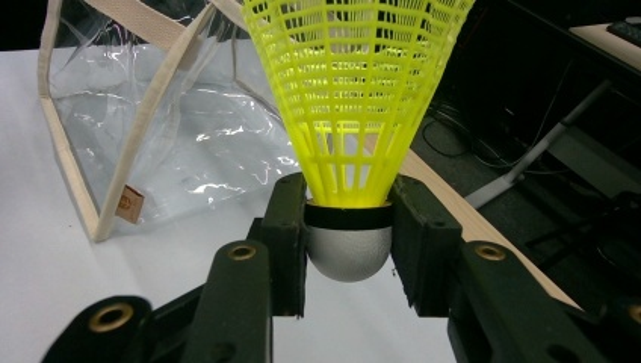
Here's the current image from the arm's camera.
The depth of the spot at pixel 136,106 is 14.7 inches.
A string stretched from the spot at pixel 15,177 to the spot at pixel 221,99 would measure 8.7 inches.
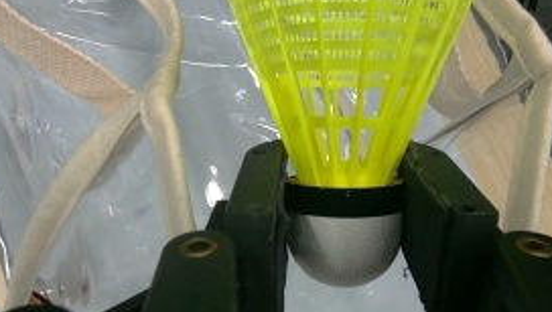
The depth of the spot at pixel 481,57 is 15.4 inches.
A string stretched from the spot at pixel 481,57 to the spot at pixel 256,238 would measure 15.1 inches.
